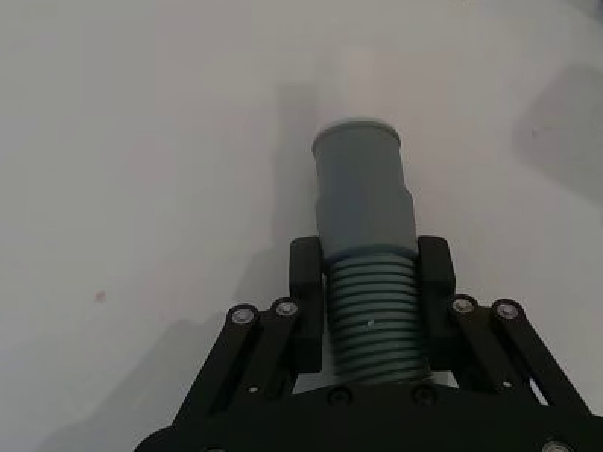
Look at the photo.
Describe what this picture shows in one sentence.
A black two-fingered gripper is holding a grey, hose-like piece with a ribbed lower part and a smooth end, above a plain whitish surface.
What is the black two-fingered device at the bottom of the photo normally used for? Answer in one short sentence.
It is used for gripping and holding objects.
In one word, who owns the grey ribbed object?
Unknown
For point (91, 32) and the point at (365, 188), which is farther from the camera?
point (91, 32)
